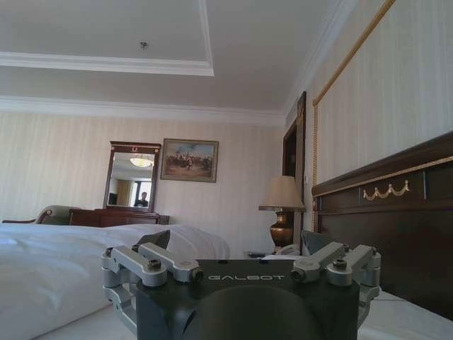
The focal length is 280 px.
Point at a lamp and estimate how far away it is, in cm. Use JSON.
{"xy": [282, 198], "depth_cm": 244.9}
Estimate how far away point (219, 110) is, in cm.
406.4
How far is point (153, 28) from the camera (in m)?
2.584
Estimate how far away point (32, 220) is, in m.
3.839
